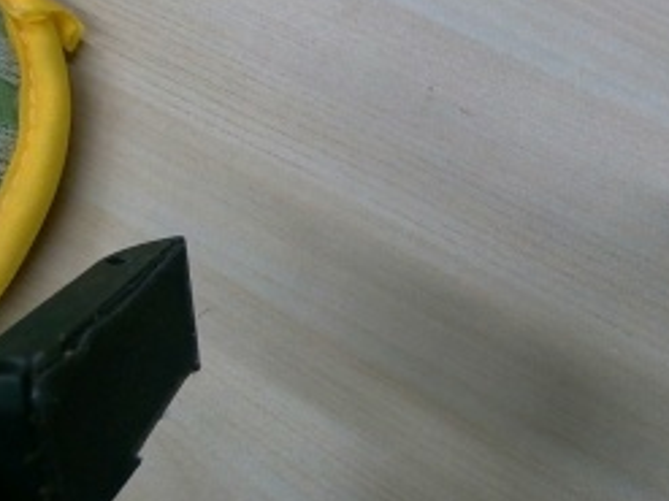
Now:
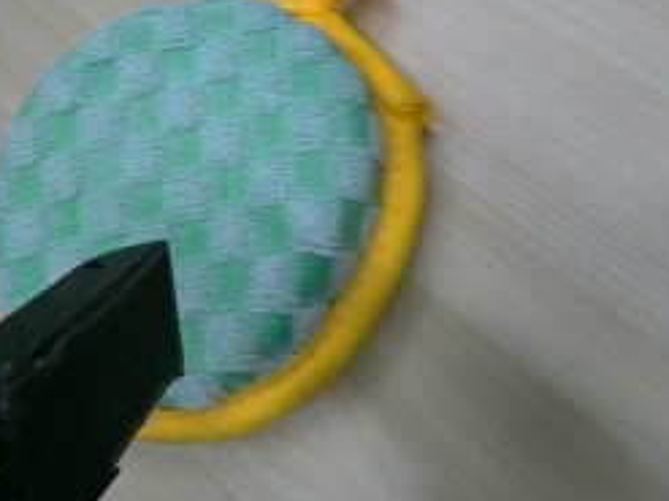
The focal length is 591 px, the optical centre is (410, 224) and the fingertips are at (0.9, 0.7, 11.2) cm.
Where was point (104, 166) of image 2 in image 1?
out of view
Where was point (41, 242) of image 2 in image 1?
out of view
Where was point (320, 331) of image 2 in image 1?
out of view
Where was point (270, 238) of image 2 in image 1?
out of view
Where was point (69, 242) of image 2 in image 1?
out of view
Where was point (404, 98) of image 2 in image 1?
[32, 9]
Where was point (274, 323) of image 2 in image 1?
out of view
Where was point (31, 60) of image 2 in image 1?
out of view
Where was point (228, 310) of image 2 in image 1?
out of view
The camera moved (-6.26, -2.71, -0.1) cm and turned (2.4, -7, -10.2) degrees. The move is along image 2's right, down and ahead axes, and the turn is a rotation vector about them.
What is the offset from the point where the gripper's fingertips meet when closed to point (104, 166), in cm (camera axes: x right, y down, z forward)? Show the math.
Same point in image 1: out of view, so can't triangulate
Depth by eye ≈ 14.7 cm
Right of the camera = (x − centre x) × depth / focal length = (104 − 410) × 14.7 / 591 = -7.6 cm
Down from the camera = (y − centre y) × depth / focal length = (166 − 224) × 14.7 / 591 = -1.4 cm
From the fingertips = (right, down, depth) − fingertips = (-7.6, -1.4, 14.7) − (0.9, 0.7, 11.2) = (-8.5, -2.1, 3.5) cm
Between the fingers? no
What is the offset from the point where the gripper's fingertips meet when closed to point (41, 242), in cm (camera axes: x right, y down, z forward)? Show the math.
Same point in image 1: out of view, so can't triangulate
Depth by eye ≈ 14.6 cm
Right of the camera = (x − centre x) × depth / focal length = (41 − 410) × 14.6 / 591 = -9.1 cm
Down from the camera = (y − centre y) × depth / focal length = (242 − 224) × 14.6 / 591 = 0.4 cm
From the fingertips = (right, down, depth) − fingertips = (-9.1, 0.4, 14.6) − (0.9, 0.7, 11.2) = (-10.0, -0.3, 3.4) cm
Between the fingers? no
